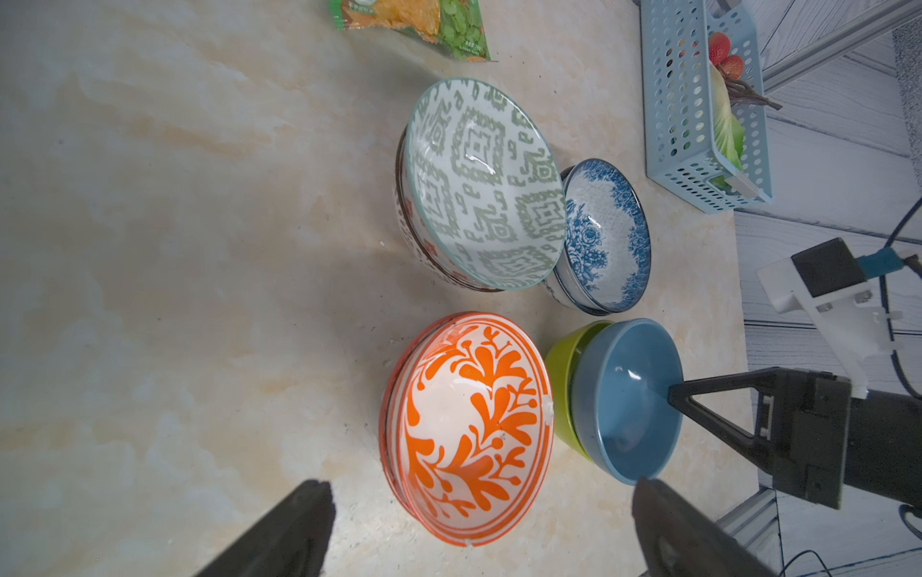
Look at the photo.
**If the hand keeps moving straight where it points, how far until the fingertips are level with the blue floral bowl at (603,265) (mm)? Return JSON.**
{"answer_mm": 220}

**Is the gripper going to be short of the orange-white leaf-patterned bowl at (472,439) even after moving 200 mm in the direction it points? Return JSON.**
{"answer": false}

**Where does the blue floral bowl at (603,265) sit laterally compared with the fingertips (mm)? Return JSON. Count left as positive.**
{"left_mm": -126}

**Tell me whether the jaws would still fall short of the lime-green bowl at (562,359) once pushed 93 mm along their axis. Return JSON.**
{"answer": true}

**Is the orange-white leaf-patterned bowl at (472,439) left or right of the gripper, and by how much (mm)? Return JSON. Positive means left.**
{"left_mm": -2}

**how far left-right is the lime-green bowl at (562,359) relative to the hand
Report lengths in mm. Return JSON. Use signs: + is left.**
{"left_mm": -73}

